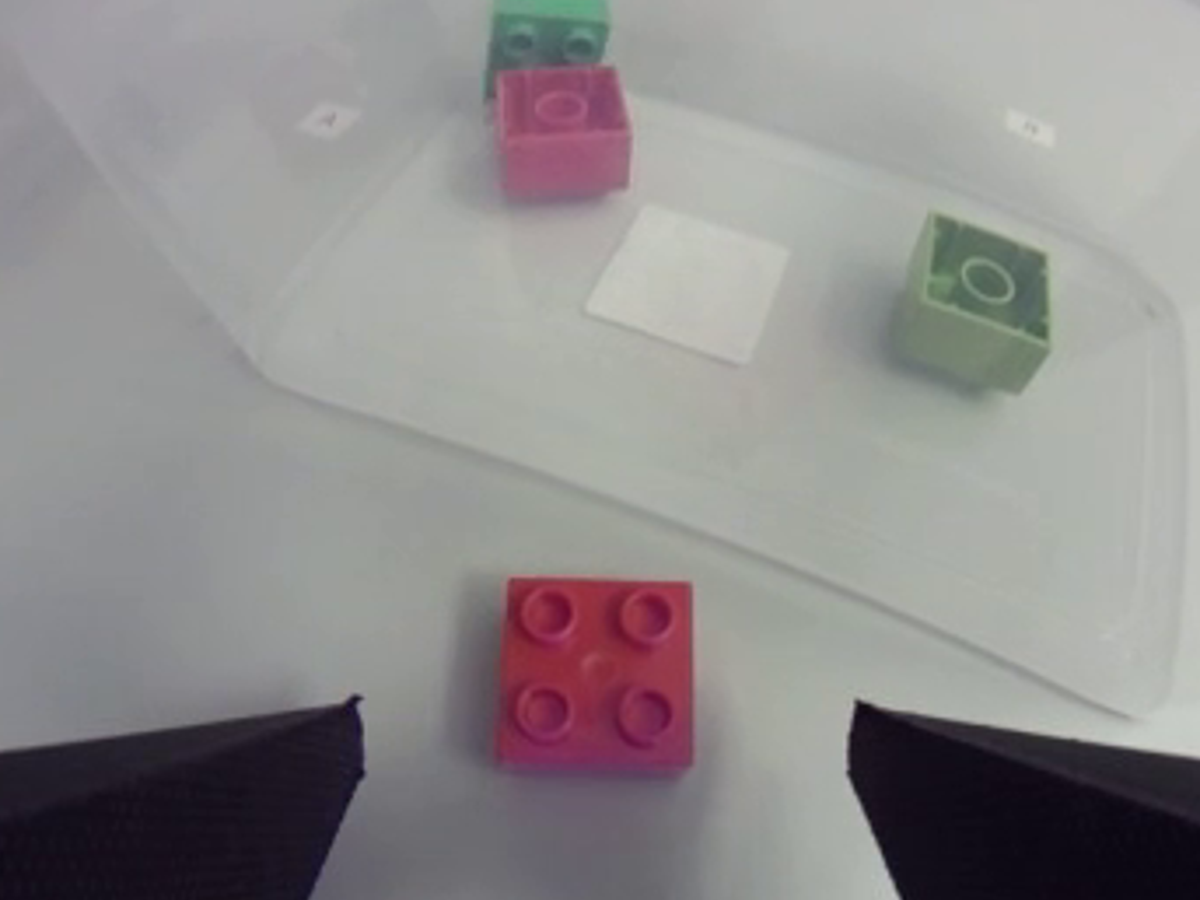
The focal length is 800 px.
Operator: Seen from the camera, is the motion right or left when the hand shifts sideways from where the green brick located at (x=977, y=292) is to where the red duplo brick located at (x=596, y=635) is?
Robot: left
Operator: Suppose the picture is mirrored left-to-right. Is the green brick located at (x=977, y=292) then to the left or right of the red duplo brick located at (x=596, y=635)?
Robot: left
